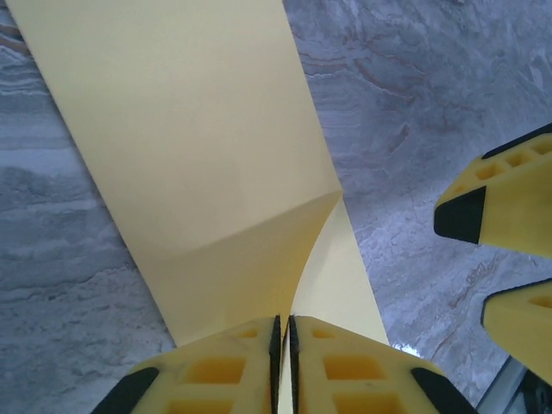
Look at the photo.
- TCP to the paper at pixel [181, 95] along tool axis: 0.05 metres
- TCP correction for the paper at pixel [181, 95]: 0.04 metres left; 0.06 metres up
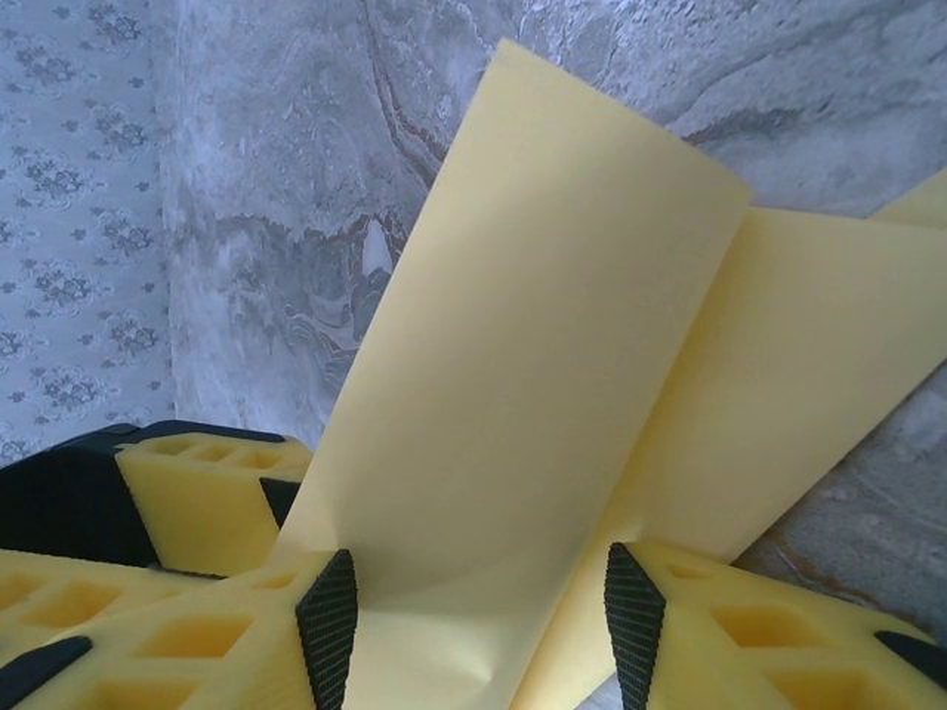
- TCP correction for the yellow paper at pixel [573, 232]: 0.01 metres right; 0.05 metres up
